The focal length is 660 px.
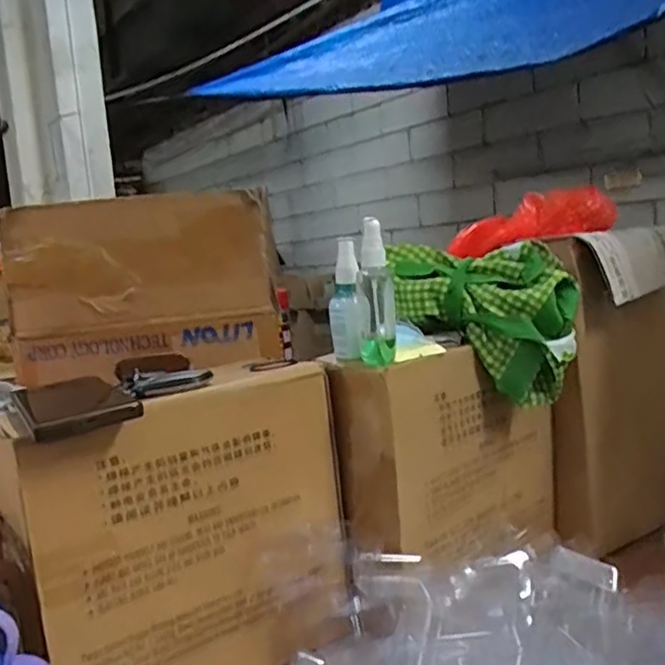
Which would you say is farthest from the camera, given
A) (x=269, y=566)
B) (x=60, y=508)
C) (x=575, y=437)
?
(x=575, y=437)

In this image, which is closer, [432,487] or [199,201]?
[432,487]

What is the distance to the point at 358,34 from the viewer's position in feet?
8.52

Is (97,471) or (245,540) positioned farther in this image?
(245,540)

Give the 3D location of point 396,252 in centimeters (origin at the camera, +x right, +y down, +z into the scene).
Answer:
(7.4, -9.2, 76.0)

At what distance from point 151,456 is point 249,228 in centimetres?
39.2

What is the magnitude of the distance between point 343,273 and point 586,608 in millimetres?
358

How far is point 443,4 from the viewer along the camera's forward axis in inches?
98.71

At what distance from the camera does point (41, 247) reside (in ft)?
2.54

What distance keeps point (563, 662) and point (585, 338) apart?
417 mm

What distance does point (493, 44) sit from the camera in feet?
7.10

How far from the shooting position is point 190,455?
55.8cm

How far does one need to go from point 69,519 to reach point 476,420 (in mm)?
404

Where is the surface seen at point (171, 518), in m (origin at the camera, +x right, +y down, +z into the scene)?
(-0.136, 0.157, 0.554)

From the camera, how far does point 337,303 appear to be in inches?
26.09

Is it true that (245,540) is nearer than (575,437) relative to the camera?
Yes

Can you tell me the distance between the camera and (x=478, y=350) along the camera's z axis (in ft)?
2.24

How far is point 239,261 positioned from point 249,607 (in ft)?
1.46

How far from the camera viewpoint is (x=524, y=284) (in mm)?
678

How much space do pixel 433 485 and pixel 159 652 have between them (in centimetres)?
28.9

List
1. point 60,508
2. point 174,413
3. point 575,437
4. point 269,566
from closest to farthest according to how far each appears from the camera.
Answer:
point 60,508, point 174,413, point 269,566, point 575,437

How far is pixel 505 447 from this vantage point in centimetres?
73.6

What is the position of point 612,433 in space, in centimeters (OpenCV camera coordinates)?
(33.6, 12.1, 78.7)
